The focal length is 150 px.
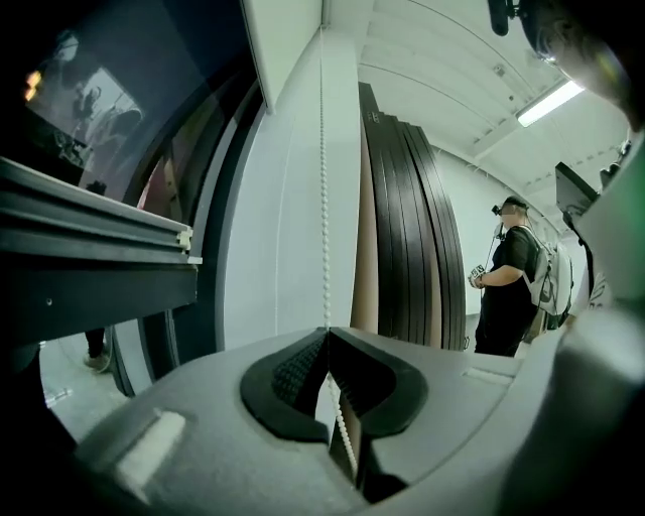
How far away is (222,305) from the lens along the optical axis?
247mm

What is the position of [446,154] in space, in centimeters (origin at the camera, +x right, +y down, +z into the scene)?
(169.9, -140.7, 154.0)

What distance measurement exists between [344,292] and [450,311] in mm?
473

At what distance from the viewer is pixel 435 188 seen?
485 mm

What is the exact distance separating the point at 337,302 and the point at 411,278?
0.30m

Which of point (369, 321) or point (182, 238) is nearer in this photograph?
point (182, 238)

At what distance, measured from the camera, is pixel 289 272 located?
0.27 metres

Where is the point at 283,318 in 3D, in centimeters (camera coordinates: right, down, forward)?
(-7.5, 11.6, 26.1)

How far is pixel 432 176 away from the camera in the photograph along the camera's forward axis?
49.0 centimetres

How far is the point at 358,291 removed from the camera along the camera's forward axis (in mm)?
338

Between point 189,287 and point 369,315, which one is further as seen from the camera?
point 369,315

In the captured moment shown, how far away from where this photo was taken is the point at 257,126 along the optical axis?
10.89 inches

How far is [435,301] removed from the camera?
17.47 inches

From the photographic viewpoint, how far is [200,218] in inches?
8.05

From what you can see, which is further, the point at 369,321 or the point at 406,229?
the point at 406,229

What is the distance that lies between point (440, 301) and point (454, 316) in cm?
9.5

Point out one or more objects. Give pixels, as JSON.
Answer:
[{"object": "beads", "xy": [325, 201]}]

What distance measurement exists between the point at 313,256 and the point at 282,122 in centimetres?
33.3
